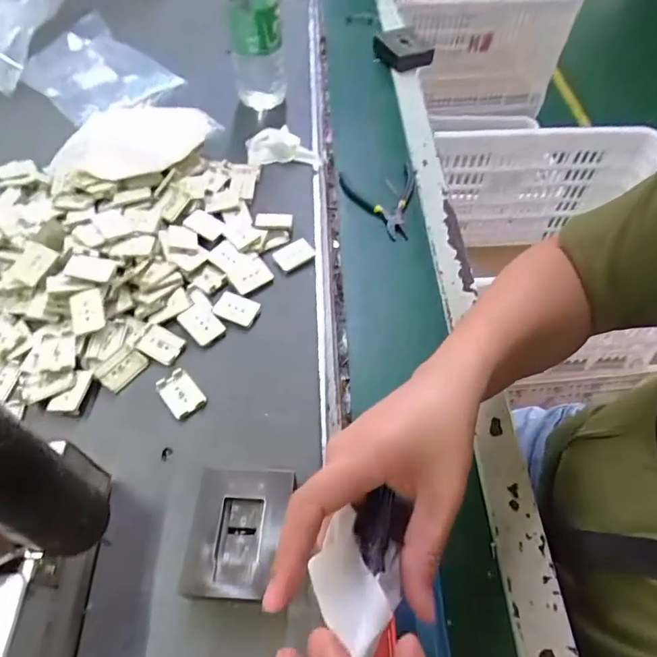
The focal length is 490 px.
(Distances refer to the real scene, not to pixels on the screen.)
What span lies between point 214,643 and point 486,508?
0.217 meters

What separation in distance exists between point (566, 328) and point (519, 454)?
0.118 metres

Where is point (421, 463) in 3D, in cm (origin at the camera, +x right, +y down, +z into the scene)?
(4.7, 6.7, 24.2)

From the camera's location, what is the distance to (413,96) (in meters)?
0.791

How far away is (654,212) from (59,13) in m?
0.842

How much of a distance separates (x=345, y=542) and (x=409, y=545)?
0.031 metres

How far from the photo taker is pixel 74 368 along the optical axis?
40.1cm

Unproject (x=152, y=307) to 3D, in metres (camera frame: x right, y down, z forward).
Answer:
(-0.157, -0.018, 0.434)

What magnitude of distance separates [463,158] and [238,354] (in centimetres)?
69.8

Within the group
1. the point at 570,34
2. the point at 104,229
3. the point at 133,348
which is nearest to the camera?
the point at 133,348

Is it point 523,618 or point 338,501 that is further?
point 523,618

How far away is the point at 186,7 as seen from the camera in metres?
0.846

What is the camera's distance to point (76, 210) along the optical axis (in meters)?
0.489

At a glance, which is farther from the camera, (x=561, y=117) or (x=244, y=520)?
(x=561, y=117)

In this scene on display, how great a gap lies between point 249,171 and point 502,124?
1.277 meters

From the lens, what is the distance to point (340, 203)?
1.934 feet

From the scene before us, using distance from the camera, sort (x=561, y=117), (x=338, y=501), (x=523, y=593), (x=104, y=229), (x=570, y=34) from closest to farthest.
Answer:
(x=338, y=501) < (x=523, y=593) < (x=104, y=229) < (x=570, y=34) < (x=561, y=117)

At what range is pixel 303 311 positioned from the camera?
1.499ft

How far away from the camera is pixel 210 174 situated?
0.529 meters

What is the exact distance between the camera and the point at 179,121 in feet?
1.772

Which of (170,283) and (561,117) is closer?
(170,283)

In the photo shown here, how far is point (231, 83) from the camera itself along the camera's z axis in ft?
2.024

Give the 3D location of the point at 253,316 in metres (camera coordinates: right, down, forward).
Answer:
(-0.068, -0.011, 0.439)
